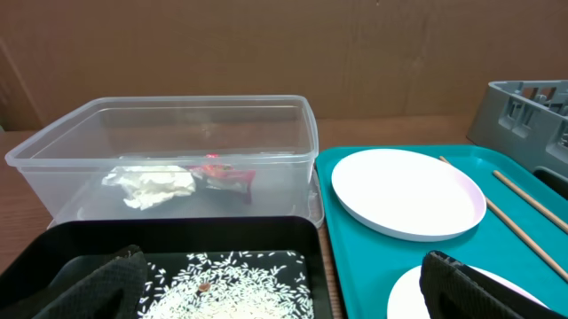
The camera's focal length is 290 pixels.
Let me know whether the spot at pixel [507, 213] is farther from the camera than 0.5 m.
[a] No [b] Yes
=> a
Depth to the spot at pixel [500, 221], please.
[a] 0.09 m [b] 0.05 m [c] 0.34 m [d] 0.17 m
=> c
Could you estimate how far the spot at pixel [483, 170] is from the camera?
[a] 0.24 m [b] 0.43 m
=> b
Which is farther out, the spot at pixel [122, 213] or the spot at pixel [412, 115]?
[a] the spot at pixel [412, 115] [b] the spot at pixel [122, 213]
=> a
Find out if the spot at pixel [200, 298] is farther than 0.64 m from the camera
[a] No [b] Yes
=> a
